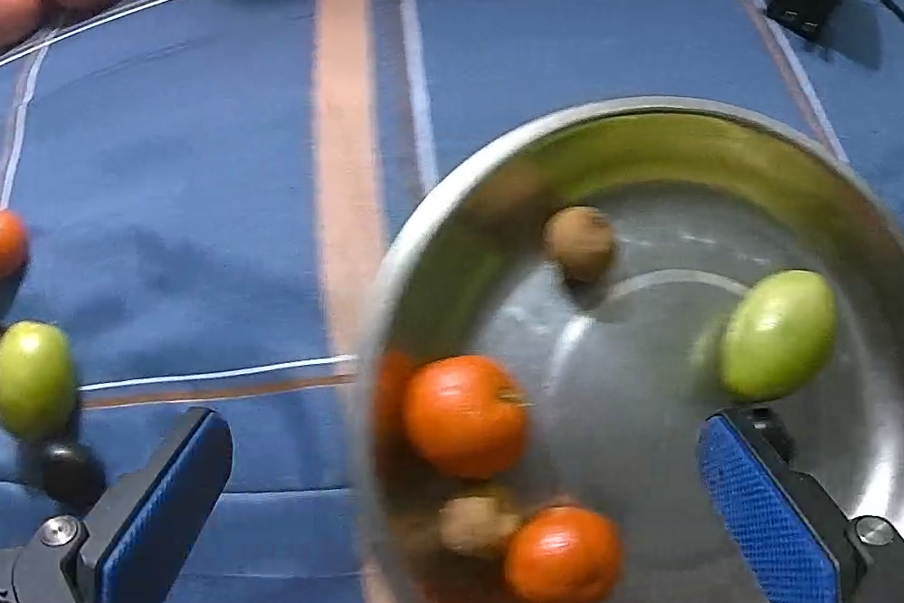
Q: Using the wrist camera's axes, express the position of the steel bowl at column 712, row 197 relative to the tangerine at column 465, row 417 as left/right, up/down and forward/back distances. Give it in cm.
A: 10.3cm to the right, 7.1cm up and 5.7cm forward
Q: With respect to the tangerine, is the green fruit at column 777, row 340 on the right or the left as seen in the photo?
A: Right
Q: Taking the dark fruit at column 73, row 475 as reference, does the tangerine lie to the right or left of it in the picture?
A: Right
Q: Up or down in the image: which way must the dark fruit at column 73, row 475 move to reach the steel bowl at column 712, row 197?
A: Up
